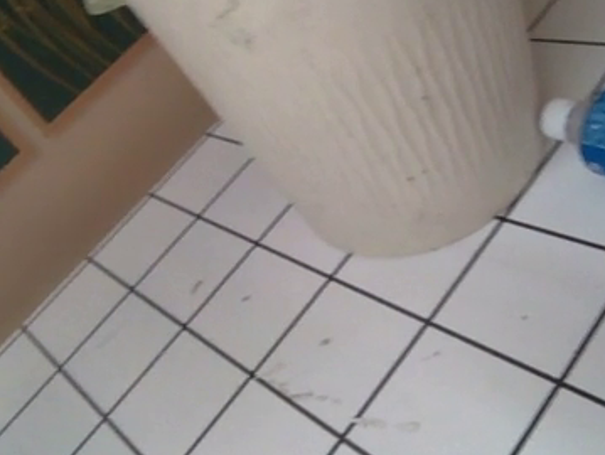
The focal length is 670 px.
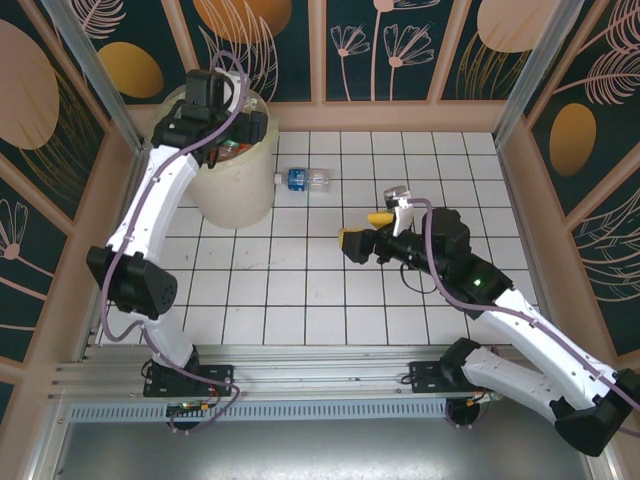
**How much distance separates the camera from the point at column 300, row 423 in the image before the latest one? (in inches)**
~18.2 inches

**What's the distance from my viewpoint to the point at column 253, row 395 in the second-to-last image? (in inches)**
~19.6 inches

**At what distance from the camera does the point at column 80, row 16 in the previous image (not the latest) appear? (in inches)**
~29.0 inches

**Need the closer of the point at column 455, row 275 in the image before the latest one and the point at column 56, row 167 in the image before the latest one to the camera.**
the point at column 455, row 275 in the image before the latest one

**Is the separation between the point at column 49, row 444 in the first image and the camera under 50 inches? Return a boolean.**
true

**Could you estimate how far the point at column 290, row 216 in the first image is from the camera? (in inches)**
~24.3 inches

